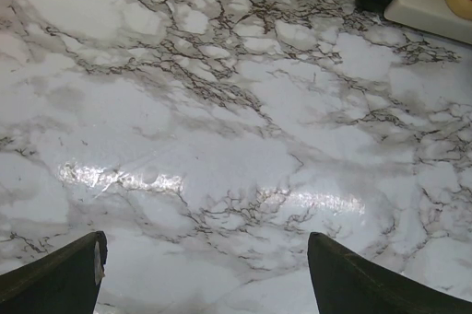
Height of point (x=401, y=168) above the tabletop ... 0.0 cm
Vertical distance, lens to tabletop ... 30.0 cm
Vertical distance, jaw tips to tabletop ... 15.1 cm
